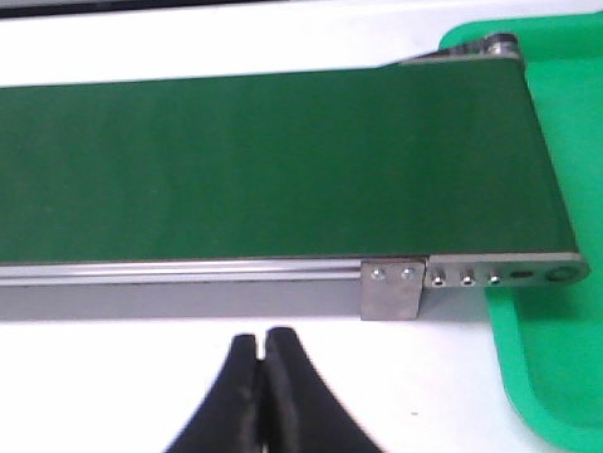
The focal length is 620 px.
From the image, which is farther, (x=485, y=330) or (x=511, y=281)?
(x=485, y=330)

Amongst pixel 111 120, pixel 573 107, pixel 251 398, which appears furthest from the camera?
pixel 573 107

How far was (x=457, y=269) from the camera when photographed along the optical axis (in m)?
0.33

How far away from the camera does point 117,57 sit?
54.1 cm

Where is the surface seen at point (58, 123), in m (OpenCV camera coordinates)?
(-0.160, -0.067, 0.397)

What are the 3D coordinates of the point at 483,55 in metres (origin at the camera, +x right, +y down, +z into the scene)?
(0.117, -0.111, 0.410)

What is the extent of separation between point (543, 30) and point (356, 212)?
24.5 cm

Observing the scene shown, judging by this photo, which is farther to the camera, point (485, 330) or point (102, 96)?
point (102, 96)

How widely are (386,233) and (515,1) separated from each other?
1.054 feet

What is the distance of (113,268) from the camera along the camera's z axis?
339mm

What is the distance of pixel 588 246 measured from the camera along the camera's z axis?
406 mm

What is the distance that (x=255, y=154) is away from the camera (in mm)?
374

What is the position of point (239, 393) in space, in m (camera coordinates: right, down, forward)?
(-0.009, 0.024, 0.089)

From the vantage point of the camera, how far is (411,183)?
1.169 feet

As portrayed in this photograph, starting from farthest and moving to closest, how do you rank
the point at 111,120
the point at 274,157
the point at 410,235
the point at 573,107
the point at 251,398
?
the point at 573,107
the point at 111,120
the point at 274,157
the point at 410,235
the point at 251,398

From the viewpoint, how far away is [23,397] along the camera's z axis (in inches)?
14.53

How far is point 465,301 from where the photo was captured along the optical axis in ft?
1.29

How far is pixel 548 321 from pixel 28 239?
1.005 feet

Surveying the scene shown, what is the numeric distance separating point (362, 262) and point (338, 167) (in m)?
0.06

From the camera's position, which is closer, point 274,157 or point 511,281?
point 511,281

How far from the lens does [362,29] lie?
1.781ft

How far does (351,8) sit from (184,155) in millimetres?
268

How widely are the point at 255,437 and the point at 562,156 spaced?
0.42 metres
